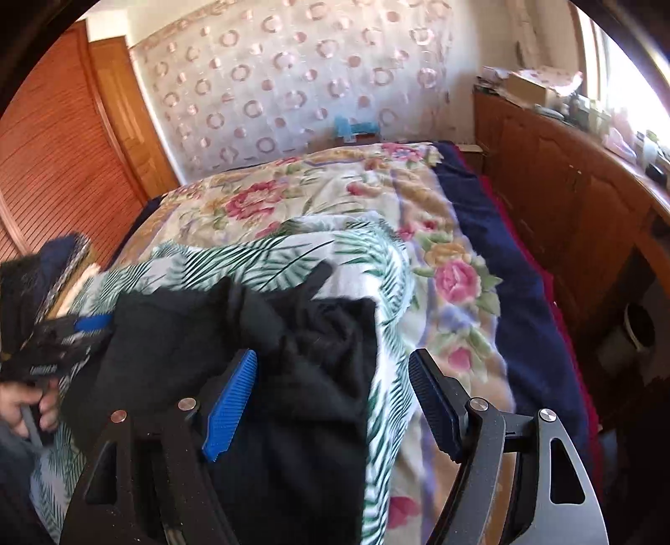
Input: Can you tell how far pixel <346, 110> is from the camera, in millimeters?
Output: 1416 millimeters
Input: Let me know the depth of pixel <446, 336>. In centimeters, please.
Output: 43.6 centimeters
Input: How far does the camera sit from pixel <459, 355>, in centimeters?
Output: 40.9 centimeters
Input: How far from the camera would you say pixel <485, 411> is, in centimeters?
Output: 6.9 centimeters
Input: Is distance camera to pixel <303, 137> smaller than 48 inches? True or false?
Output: false
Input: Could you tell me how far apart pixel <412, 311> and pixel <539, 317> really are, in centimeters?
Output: 26.8 centimeters
